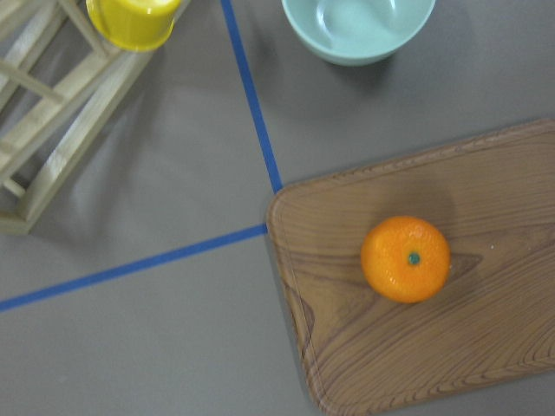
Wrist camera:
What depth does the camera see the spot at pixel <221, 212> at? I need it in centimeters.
39.8
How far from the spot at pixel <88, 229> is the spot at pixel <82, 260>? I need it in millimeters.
32
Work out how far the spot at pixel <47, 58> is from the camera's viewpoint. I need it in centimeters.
42.5
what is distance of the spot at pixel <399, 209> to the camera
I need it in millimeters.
378
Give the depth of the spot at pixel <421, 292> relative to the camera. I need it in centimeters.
32.8
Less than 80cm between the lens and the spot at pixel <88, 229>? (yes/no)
Yes.
